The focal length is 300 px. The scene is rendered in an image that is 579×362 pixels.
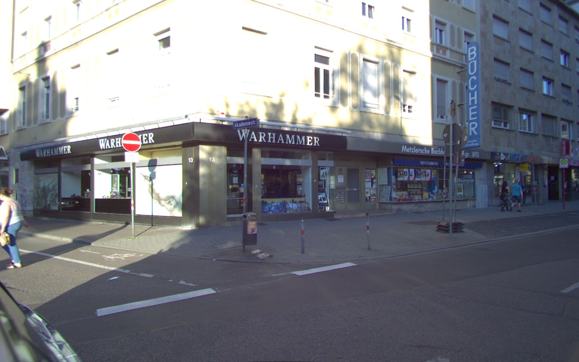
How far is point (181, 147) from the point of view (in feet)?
36.4

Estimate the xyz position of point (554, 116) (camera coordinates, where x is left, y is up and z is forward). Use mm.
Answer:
(-22054, 5049, 24636)

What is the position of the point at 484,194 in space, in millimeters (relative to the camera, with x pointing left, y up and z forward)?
(-12337, -842, 18637)

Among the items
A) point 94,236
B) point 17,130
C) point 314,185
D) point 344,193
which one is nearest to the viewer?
point 94,236

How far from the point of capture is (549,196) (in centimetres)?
2343

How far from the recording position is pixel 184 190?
1096 centimetres

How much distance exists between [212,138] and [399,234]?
697 centimetres

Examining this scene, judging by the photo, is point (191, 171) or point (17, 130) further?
point (17, 130)

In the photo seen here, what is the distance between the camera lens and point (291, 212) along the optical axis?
12464mm

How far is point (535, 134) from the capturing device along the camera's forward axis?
2254cm

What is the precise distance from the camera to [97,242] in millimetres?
9307

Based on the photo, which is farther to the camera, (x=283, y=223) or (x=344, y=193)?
(x=344, y=193)

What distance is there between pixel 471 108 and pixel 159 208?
57.2 ft

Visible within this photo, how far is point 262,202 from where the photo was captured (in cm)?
1214

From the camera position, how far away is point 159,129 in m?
10.8

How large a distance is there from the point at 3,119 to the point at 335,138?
73.3ft

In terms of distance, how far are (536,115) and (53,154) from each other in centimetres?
3212

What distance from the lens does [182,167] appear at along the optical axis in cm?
1097

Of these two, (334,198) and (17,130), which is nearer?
(334,198)

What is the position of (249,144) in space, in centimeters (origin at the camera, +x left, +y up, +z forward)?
(130, 128, 1103)

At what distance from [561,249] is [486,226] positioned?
15.3ft

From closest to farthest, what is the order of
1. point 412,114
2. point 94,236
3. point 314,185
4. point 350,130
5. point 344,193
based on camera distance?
point 94,236
point 314,185
point 350,130
point 344,193
point 412,114

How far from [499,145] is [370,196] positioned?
11.3 m
